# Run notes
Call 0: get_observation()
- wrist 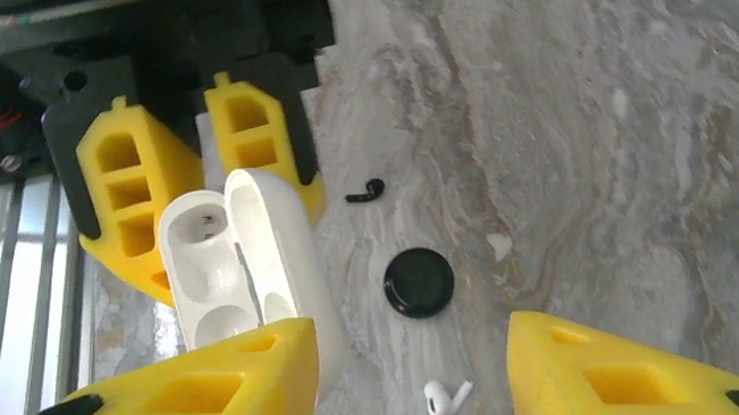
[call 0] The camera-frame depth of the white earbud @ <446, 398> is 328 millimeters.
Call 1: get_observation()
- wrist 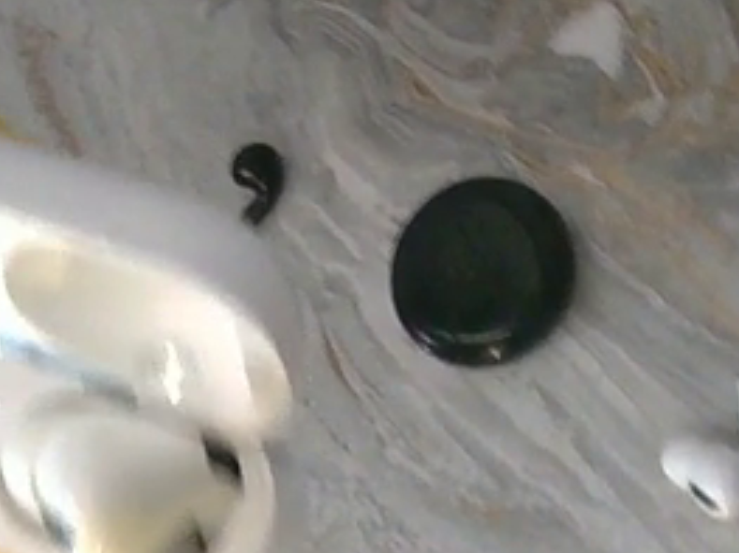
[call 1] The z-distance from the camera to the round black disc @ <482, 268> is 273 millimeters.
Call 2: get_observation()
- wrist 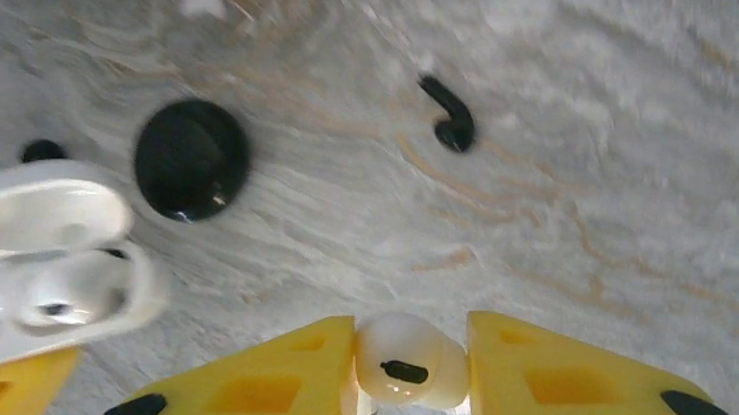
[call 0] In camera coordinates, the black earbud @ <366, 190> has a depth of 413 millimeters.
